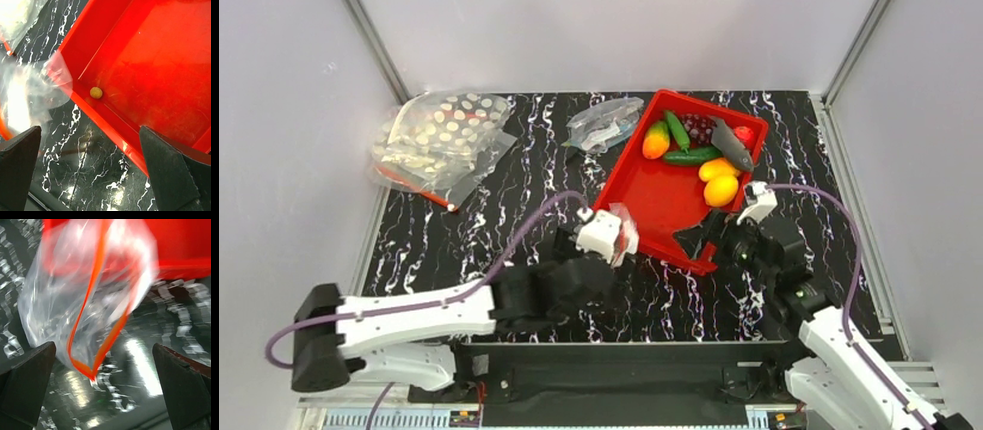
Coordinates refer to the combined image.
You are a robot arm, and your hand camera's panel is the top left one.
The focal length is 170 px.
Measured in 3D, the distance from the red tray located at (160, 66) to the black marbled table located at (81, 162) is 22.7 cm.
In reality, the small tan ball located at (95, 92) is 2.4 cm wide.
